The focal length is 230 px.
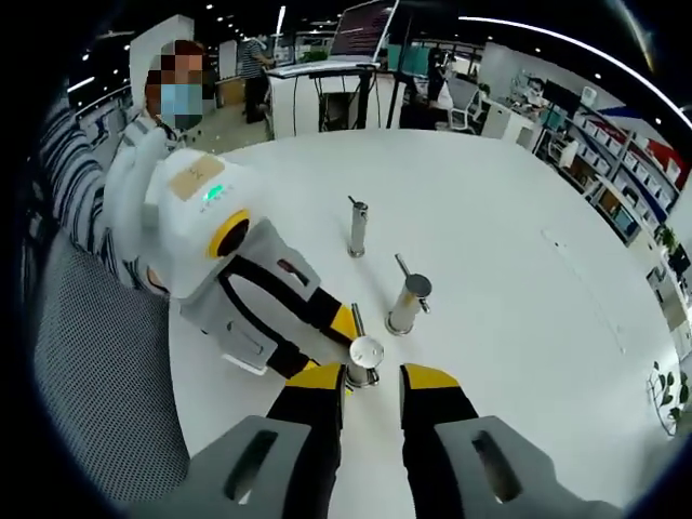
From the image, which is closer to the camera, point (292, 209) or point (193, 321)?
point (193, 321)

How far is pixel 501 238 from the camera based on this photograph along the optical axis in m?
0.294

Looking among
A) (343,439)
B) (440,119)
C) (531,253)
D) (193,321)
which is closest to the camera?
(193,321)

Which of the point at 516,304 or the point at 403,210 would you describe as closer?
the point at 516,304

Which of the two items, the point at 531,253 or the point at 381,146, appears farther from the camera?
the point at 381,146

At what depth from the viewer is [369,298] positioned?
0.216 metres

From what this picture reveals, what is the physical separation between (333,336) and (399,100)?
2212 mm

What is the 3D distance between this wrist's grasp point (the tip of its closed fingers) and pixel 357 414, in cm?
5.9

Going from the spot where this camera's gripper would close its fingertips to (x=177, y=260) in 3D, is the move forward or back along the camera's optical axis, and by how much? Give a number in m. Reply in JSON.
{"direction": "back", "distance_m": 0.057}

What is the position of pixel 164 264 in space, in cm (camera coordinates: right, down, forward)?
(-8.3, 0.0, 7.1)

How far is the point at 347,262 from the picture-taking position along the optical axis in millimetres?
242

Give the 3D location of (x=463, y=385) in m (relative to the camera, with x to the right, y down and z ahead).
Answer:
(0.090, 0.106, 0.166)

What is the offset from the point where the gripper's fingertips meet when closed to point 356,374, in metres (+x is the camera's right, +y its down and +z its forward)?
(-0.007, 0.013, 0.018)

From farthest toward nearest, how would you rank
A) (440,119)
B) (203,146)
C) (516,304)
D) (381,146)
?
(203,146)
(440,119)
(381,146)
(516,304)

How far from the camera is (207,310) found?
11.1 centimetres

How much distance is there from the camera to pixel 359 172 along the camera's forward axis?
1.190ft

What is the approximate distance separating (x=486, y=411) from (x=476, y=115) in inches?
148.65

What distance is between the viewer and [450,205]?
1.076 feet

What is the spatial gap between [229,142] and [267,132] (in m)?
0.498

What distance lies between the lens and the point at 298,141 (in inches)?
17.29

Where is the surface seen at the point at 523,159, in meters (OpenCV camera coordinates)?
(0.587, -0.378, 0.602)

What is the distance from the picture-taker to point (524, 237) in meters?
0.305

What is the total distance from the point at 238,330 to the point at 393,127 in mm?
2236

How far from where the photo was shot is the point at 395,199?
321 millimetres

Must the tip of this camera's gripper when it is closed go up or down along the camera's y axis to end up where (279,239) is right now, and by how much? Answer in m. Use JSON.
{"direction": "up", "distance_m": 0.079}

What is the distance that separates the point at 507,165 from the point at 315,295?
0.641 meters
